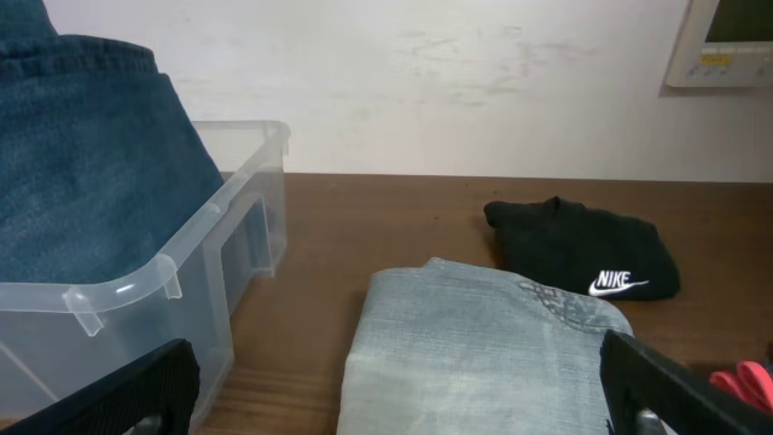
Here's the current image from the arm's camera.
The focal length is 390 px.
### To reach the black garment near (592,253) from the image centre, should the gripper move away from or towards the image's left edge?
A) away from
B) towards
A

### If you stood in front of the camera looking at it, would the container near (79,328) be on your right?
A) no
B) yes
B

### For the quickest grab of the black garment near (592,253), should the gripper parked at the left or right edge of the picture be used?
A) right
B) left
A

